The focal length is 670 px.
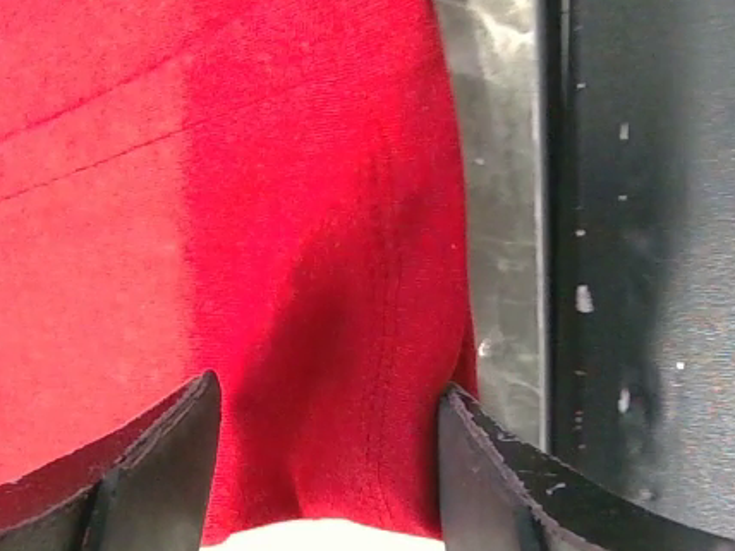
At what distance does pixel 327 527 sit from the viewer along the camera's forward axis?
16.9 centimetres

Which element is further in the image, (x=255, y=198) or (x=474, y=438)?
(x=255, y=198)

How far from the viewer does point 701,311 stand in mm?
128

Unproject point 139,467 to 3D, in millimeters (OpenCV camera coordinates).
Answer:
(-32, 27, 92)

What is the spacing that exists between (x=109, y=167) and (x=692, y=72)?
0.129 metres

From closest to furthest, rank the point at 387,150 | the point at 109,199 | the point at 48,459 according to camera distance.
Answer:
the point at 387,150, the point at 109,199, the point at 48,459

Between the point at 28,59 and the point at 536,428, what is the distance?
0.159m

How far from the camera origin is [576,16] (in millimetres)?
131

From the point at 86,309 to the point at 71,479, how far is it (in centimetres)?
10.1

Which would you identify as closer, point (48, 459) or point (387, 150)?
point (387, 150)

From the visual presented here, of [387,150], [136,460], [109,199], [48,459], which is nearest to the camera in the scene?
[136,460]

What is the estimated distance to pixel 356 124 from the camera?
5.58 inches

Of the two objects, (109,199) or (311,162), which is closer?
(311,162)

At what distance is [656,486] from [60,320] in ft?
0.501

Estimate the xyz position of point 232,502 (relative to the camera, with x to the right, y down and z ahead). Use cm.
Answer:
(-3.3, 5.6, 16.1)

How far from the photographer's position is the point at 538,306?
14.2 centimetres

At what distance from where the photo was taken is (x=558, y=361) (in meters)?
0.141

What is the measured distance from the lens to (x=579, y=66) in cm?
13.2

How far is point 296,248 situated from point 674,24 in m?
0.085

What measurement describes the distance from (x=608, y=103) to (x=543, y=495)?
80 mm

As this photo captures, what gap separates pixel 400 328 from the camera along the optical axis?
14.2 centimetres

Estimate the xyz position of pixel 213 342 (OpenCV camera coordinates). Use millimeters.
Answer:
(-37, 16, 160)

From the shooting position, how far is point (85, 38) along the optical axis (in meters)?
0.170
